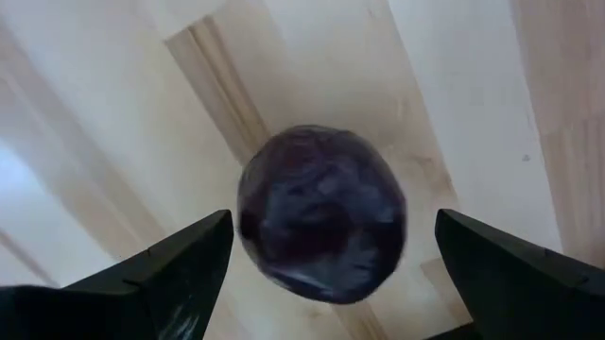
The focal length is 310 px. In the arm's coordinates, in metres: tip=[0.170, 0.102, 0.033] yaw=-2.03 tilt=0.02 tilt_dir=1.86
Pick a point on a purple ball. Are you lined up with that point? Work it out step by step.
Purple ball: at (322, 199)
Going straight down, the gripper lands at: (337, 223)
Gap right in the picture ~ -0.005 m
Gap up in the picture ~ 0.014 m
Picture right, in the arm's axes = (cos(yaw), sin(yaw)) = (cos(-2.03), sin(-2.03)) = (-0.443, -0.896)
Picture up, in the arm's axes = (-sin(yaw), cos(yaw)) = (0.896, -0.443)
Move = gap right * picture right + gap up * picture up = -0.005 * (-0.443, -0.896) + 0.014 * (0.896, -0.443) = (0.015, -0.002) m
Target = tip + move = (0.170, 0.102) + (0.015, -0.002) = (0.185, 0.100) m
Length of the move = sqrt(0.015**2 + (-0.002)**2) = 0.015 m
Lined up (within 0.02 m)? 0.015 < 0.02, so yes
